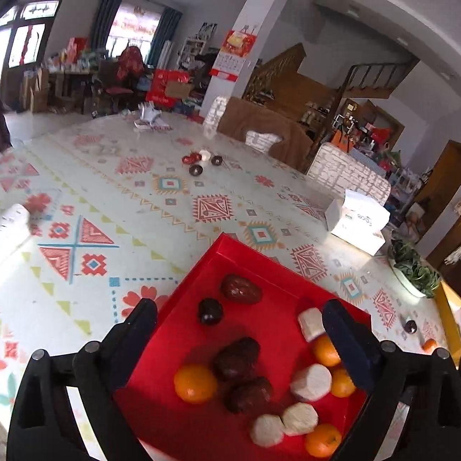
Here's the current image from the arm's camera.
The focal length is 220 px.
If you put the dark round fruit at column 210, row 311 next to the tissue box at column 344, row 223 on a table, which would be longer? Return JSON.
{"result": "tissue box"}

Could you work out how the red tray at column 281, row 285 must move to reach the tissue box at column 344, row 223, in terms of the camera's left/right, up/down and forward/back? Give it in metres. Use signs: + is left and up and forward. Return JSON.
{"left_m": -0.165, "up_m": 0.093, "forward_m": 0.148}

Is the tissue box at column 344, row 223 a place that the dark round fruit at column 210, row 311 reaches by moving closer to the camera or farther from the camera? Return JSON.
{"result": "farther"}

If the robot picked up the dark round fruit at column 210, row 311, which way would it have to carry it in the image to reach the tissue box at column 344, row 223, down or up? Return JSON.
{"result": "up"}

